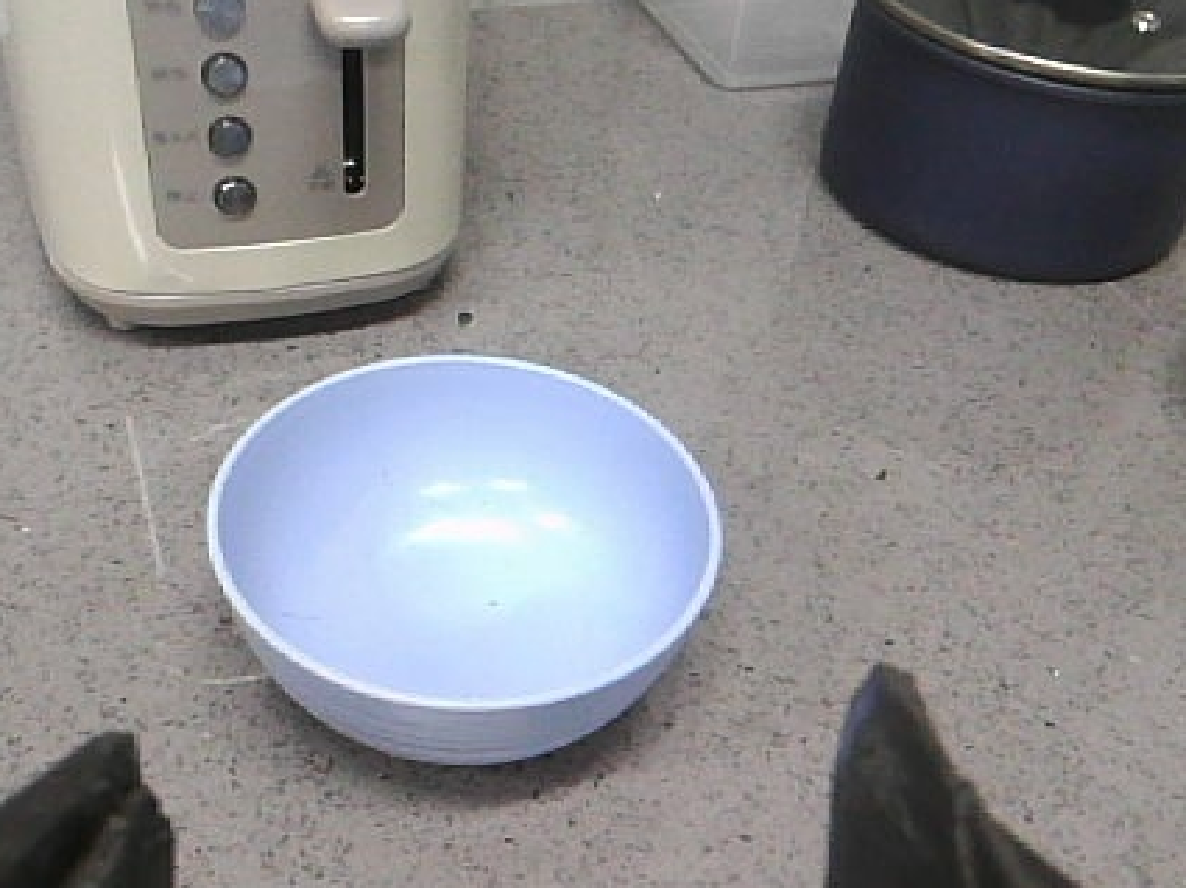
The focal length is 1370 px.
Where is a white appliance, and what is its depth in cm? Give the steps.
Pixel: (238, 96)
Endpoints: (18, 127), (464, 127)
Size in pixels = 464 - 18 = 446 px
Actual size ≈ 14.5 cm
Depth = focal length * actual size / size in pixels = 1370 * 14.5 / 446 = 44.5 cm
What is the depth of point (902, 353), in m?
0.521
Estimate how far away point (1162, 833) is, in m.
0.367
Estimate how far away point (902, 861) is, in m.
0.101
